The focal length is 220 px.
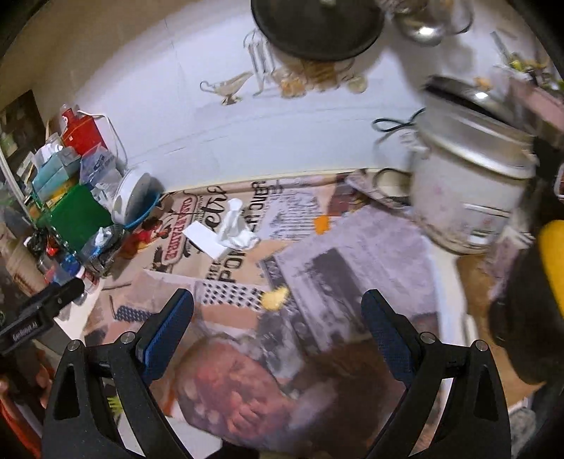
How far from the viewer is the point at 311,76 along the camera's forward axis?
0.346 meters

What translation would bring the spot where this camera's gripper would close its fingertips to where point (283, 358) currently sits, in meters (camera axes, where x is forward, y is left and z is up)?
(0.139, -0.010, -0.139)

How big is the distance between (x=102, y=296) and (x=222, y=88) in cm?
60.0

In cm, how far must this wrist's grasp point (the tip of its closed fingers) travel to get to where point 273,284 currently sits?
23.7

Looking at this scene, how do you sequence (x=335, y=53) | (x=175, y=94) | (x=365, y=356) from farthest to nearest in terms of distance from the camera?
(x=175, y=94), (x=335, y=53), (x=365, y=356)

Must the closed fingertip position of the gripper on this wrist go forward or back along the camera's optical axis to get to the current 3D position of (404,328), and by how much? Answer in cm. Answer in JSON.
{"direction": "back", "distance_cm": 5.6}

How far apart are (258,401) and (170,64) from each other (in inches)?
26.27

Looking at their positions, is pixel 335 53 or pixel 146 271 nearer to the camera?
pixel 335 53

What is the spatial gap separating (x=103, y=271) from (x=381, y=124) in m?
0.773

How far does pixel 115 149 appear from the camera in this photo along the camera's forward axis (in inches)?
20.88

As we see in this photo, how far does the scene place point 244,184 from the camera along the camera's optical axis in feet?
1.808

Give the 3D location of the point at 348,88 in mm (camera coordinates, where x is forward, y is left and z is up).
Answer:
(348, -146, 293)

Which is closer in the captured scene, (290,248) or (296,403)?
(296,403)

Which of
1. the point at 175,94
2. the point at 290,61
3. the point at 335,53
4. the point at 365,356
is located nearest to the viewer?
the point at 365,356

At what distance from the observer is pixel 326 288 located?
33.3cm

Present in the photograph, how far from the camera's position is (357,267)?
1.139ft

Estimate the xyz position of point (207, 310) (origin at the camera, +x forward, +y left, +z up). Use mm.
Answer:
(348, 119, -135)

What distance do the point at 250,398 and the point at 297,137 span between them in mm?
503

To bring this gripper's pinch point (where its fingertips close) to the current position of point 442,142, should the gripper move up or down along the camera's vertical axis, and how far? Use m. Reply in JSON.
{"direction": "up", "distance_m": 0.163}

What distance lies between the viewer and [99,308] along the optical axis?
39.3 cm

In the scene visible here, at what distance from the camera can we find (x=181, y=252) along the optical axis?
1.546 ft

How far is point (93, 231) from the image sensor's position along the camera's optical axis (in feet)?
1.615

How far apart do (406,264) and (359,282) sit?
0.094 m

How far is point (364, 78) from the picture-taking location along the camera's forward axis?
324 millimetres

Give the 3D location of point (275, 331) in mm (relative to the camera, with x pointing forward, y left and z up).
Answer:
(301, 0, -147)

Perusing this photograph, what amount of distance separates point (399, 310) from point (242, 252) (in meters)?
0.307
